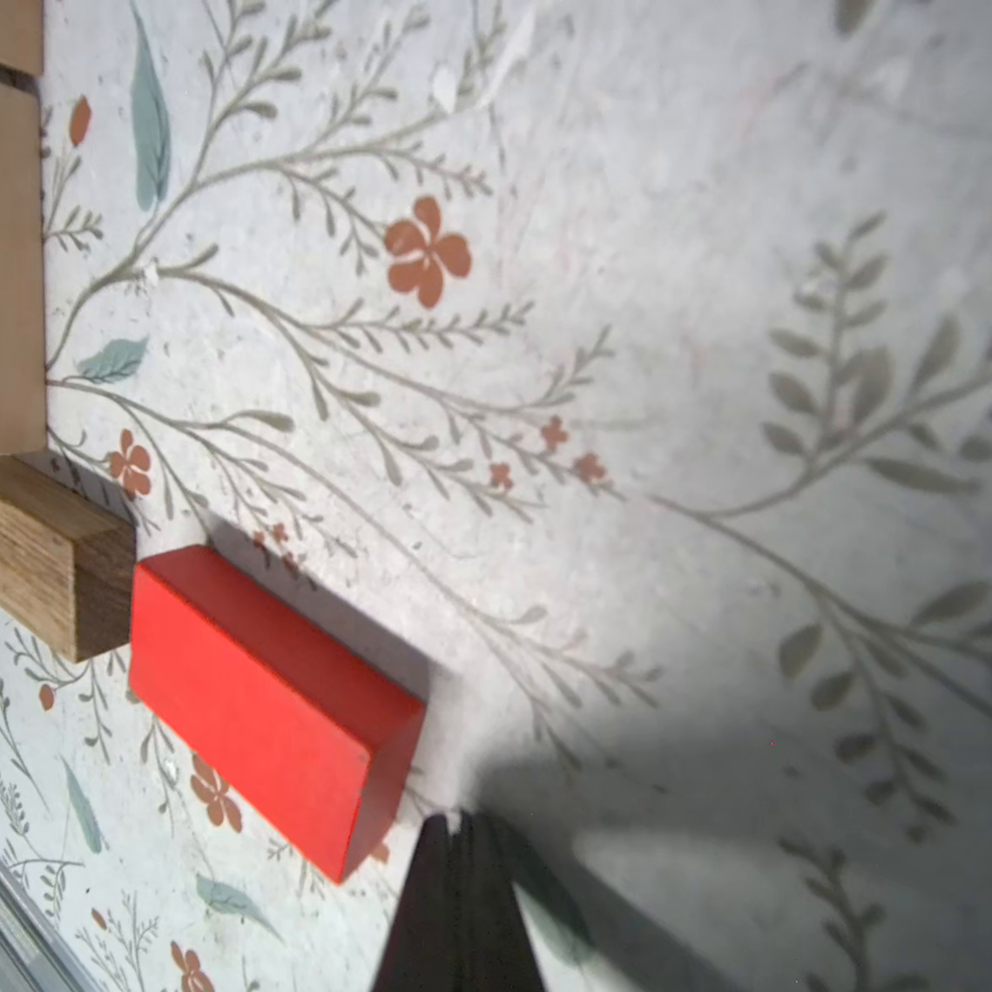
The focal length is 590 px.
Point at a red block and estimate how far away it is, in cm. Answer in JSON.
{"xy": [269, 698], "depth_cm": 9.8}
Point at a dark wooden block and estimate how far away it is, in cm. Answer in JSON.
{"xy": [34, 550], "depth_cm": 13.4}
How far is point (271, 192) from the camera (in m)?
0.10
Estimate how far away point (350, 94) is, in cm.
8.9
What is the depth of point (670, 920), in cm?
8.6
